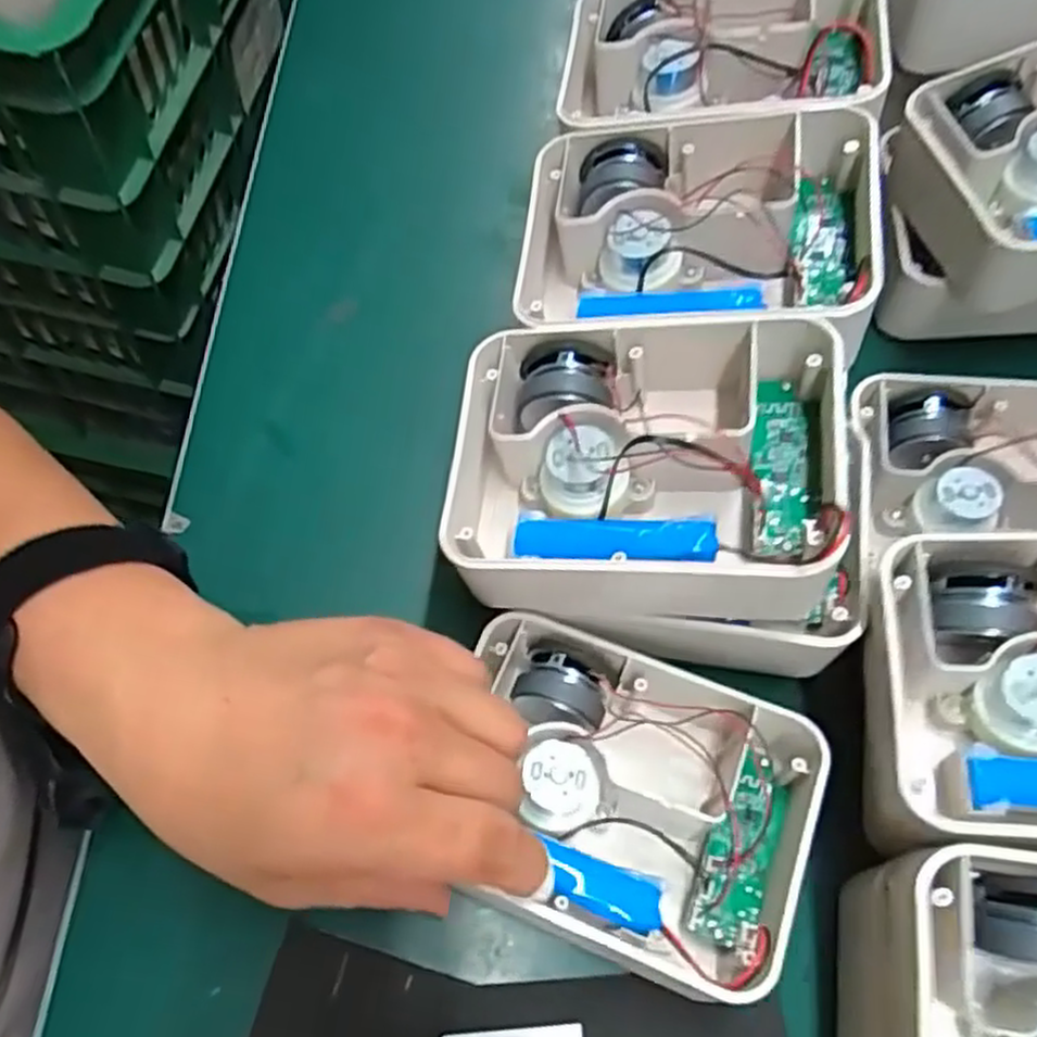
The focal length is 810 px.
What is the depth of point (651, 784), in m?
0.264
